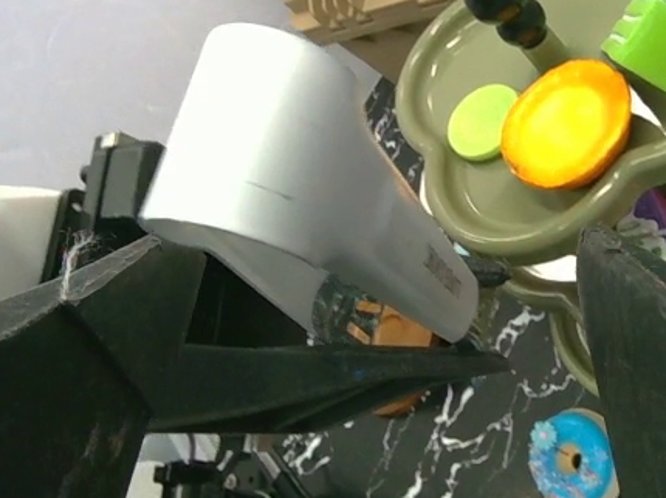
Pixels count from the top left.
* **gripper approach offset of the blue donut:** 55 mm.
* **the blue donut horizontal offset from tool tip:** 115 mm to the right.
